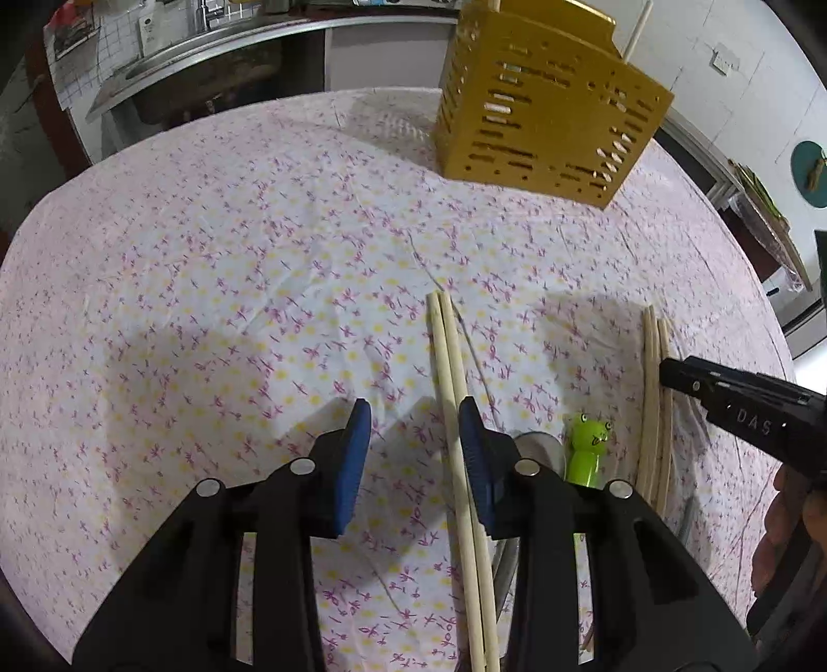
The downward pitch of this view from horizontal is 64 deg.
